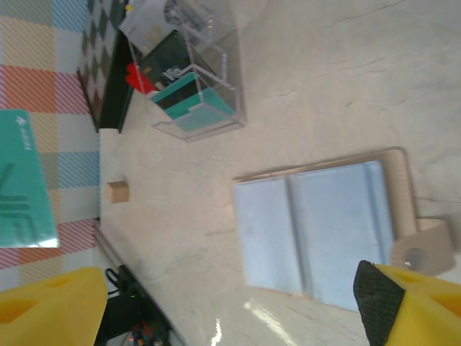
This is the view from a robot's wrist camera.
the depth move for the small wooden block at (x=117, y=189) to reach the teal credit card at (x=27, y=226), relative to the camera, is closer
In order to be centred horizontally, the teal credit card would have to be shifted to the right.
